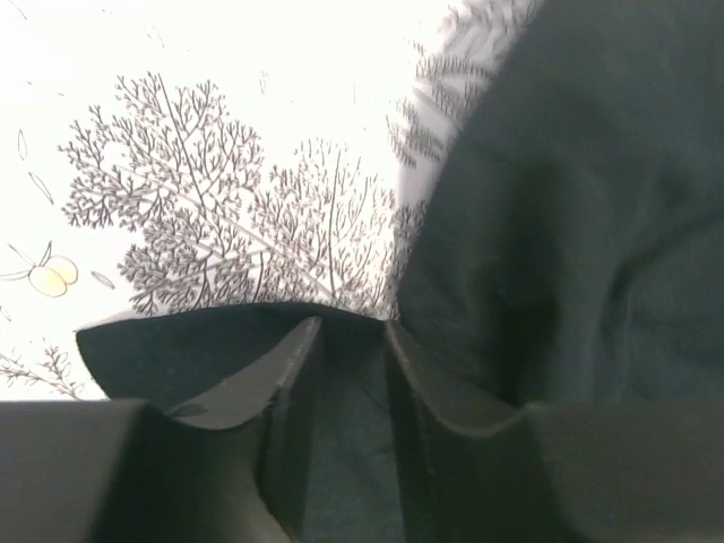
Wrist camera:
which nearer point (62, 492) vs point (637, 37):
point (62, 492)
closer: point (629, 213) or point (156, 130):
point (156, 130)
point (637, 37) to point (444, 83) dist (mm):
64
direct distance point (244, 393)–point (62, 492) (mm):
54
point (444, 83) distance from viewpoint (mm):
129
